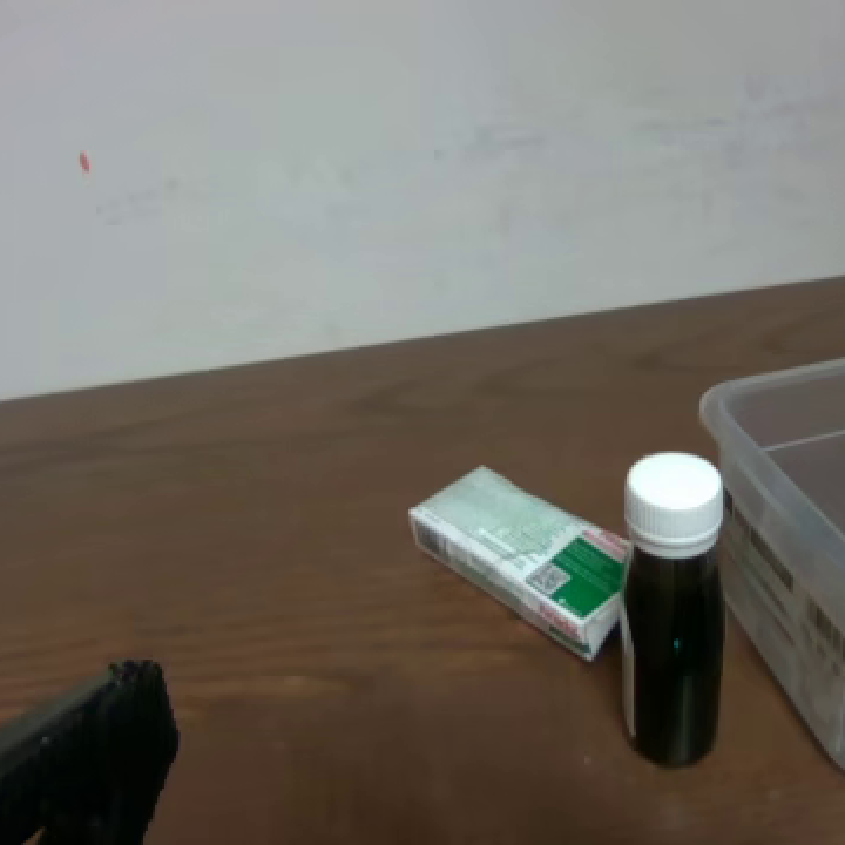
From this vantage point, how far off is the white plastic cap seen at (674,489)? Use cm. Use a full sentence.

From where the picture was taken, the white plastic cap seen at (674,489) is about 22.8 centimetres away.

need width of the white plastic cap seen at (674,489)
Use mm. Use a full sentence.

The real-world width of the white plastic cap seen at (674,489) is close to 28 millimetres.

